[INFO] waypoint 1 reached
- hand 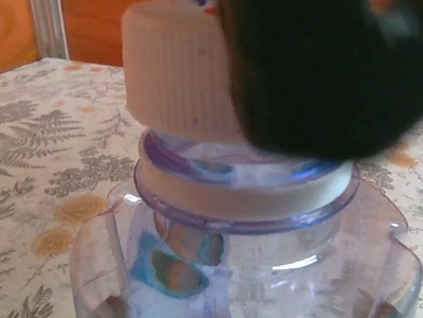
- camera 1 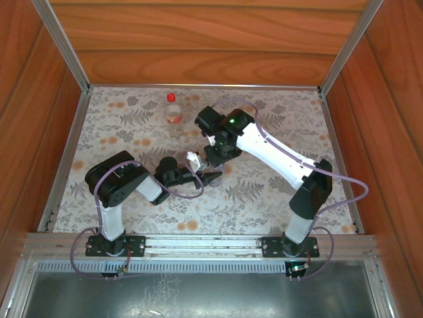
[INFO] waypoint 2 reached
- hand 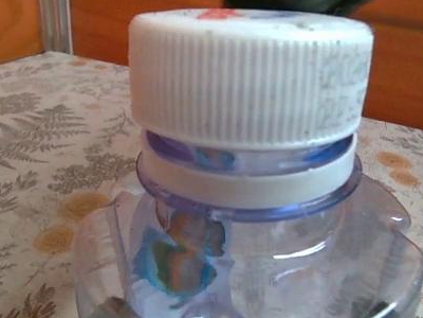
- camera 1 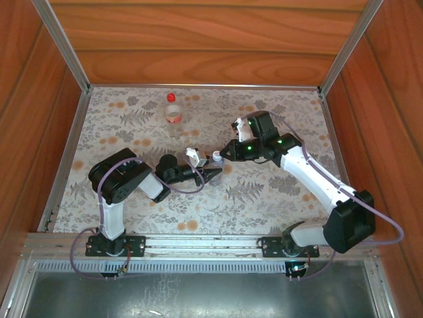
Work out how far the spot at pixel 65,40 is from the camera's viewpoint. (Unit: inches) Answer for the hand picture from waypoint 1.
Approx. 29.7in.
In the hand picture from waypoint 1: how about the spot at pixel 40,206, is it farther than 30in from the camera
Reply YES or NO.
NO.
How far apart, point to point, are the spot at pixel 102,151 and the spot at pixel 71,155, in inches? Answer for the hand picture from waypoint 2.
Approx. 1.1in.
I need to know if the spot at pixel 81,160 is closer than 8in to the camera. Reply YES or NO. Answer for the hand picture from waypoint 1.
NO.
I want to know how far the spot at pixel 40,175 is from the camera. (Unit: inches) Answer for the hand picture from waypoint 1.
Approx. 14.8in.
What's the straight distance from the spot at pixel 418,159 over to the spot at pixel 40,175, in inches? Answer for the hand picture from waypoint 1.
Approx. 14.4in.
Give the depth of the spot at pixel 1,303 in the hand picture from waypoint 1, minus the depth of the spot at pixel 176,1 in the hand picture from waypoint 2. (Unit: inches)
-15.6in.
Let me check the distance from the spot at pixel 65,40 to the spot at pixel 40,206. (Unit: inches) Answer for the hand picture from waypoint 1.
Approx. 19.8in.
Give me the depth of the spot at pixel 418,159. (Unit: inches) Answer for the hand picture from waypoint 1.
Approx. 16.2in.
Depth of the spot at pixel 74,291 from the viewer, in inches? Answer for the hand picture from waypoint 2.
Approx. 9.8in.
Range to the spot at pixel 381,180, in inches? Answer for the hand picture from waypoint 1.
Approx. 14.8in.
